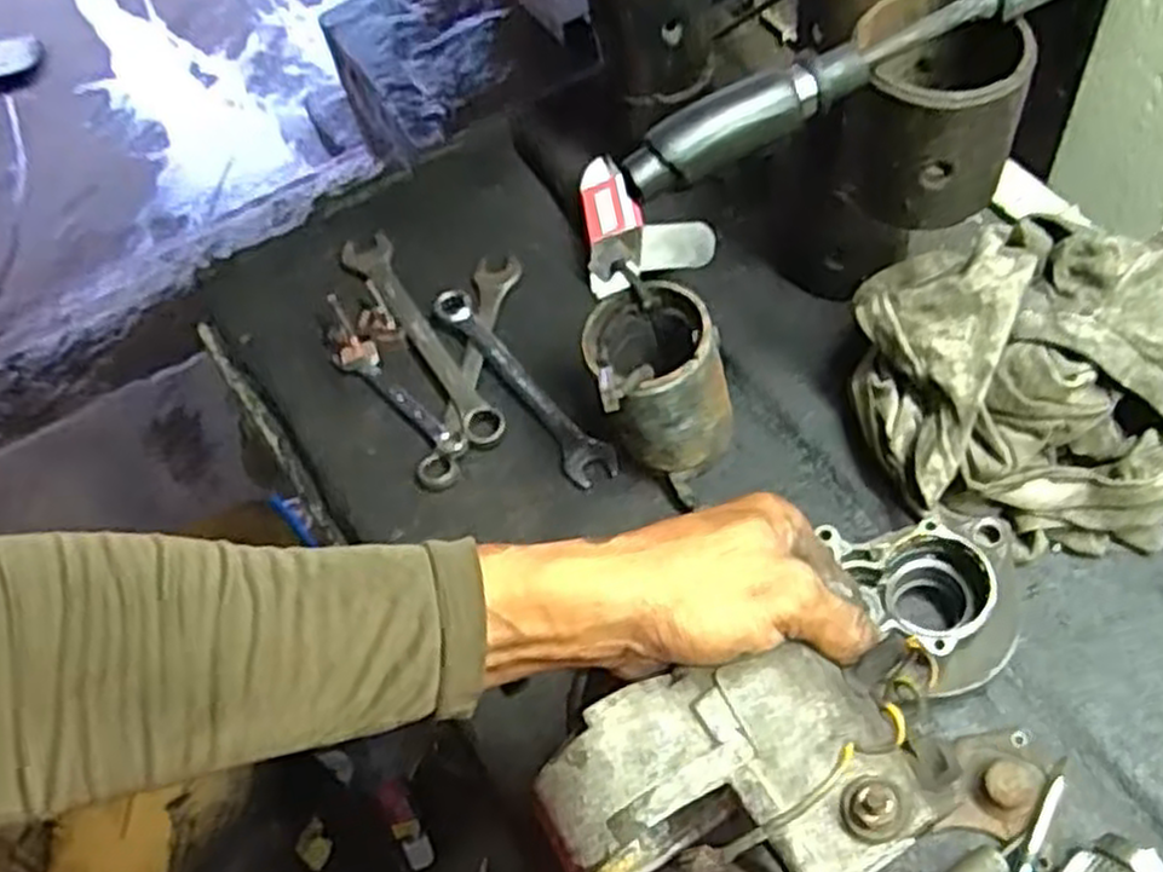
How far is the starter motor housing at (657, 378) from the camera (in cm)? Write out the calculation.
Edges: (626, 289), (697, 473)
Physical size ≈ 11.9 cm
Apparent size = √((697 - 626)² + (473 - 289)²) = 197 px
Focal length ≈ 930 px
Depth = focal length · physical size / apparent size = 930 · 11.9 / 197 = 56.2 cm
